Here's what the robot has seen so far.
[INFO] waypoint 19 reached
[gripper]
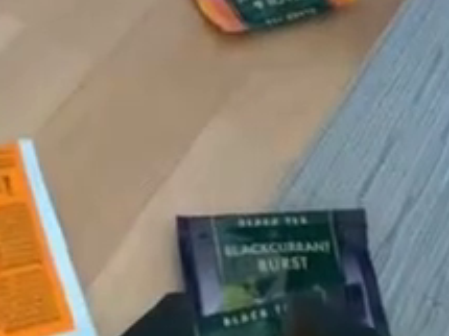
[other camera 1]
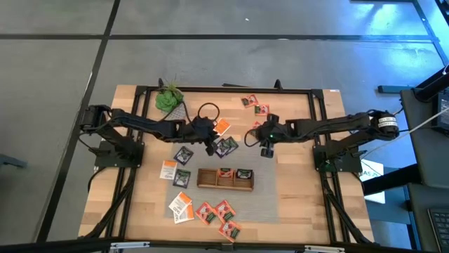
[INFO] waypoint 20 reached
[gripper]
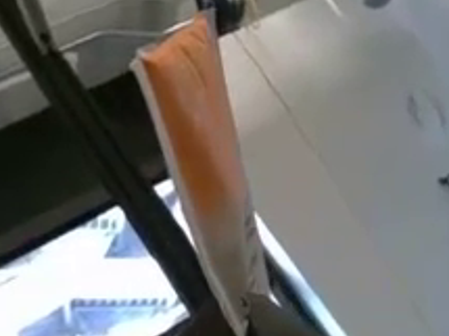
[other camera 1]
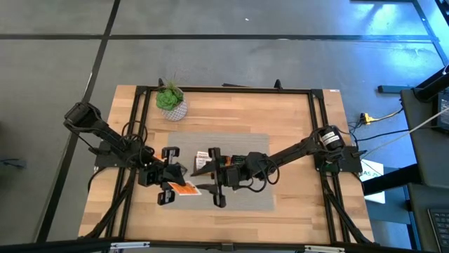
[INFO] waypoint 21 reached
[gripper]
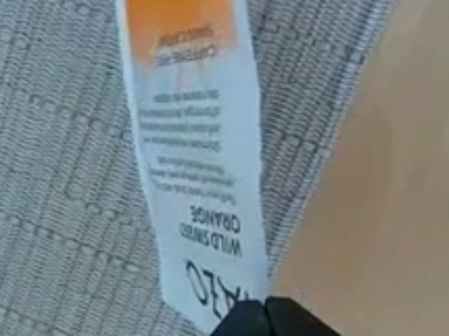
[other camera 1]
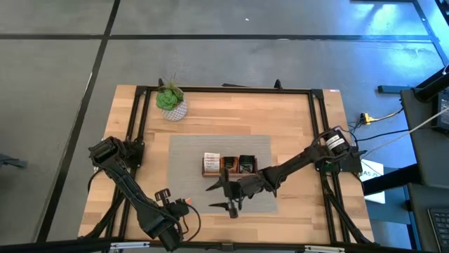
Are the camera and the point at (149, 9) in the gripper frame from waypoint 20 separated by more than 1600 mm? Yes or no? Yes.
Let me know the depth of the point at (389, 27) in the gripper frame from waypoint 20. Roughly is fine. 3478 mm.
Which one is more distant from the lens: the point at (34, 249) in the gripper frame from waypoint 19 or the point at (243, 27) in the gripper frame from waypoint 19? The point at (243, 27) in the gripper frame from waypoint 19.
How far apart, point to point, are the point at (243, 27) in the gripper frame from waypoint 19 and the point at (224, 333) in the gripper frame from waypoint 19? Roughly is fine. 132 mm.
